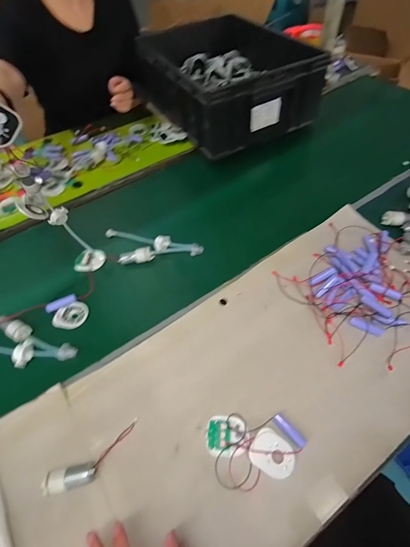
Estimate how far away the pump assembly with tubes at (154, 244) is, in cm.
60.0
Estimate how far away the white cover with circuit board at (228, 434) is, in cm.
40.7
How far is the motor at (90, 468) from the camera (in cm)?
39.2
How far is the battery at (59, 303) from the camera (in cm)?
54.0
